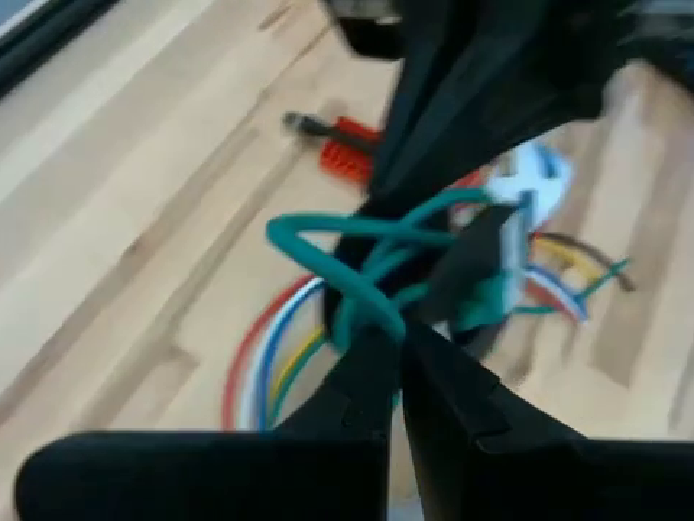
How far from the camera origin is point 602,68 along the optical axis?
135 mm

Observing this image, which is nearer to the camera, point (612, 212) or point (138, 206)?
point (138, 206)

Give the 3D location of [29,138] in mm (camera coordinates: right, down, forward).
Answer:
(-227, -87, 332)

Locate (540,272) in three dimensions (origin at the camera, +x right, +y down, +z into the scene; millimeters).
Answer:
(162, 10, 392)

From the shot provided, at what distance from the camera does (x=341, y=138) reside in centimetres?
37.5

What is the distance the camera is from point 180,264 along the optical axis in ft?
1.086

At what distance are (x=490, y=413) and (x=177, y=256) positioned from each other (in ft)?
0.999

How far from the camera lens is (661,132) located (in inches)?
19.68

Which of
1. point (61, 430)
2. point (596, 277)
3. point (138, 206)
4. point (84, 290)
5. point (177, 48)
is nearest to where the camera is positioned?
point (61, 430)

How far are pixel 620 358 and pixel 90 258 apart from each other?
0.427m

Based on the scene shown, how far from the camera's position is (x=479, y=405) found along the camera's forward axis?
0.065 meters

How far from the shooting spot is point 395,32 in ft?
0.699

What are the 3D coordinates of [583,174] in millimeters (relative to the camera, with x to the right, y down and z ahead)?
(229, -83, 453)

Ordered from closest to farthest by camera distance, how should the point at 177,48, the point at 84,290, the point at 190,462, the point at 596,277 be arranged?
the point at 190,462 → the point at 84,290 → the point at 177,48 → the point at 596,277

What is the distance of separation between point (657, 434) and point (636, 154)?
0.274m

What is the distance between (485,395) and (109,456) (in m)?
0.051

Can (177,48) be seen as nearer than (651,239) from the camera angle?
Yes

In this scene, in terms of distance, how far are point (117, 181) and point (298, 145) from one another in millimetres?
140

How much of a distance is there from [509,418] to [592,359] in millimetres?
383

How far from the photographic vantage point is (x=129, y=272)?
32.1cm

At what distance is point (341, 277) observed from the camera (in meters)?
0.105

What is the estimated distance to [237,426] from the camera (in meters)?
0.307

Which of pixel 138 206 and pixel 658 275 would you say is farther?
pixel 658 275
